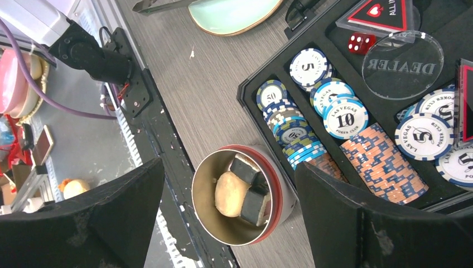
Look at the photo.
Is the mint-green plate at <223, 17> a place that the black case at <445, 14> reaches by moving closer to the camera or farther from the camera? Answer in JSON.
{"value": "farther"}

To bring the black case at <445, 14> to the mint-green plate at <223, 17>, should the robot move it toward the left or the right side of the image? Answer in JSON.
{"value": "left"}

